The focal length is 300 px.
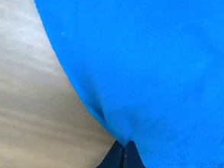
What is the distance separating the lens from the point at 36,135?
0.155 m

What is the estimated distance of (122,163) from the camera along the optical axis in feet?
0.362

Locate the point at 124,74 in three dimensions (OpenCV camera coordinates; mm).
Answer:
(6, -4, 140)

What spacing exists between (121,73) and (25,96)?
4.8 centimetres

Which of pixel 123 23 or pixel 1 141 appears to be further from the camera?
pixel 1 141

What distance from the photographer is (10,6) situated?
131 millimetres

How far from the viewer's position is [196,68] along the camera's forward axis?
0.137 metres

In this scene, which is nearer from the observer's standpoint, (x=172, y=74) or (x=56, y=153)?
(x=172, y=74)

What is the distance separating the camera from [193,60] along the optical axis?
0.136 meters

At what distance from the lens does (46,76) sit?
0.466 feet

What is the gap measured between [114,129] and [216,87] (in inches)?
2.12

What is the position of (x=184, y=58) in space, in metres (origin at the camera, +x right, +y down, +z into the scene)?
(0.034, -0.011, 0.136)

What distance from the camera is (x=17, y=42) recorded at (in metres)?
0.136

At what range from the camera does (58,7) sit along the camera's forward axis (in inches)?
5.11

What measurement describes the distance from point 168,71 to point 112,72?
1.03 inches

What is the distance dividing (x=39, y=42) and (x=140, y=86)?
0.161 feet

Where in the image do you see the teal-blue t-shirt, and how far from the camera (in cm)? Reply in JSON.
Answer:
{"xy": [210, 39], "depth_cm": 13.2}
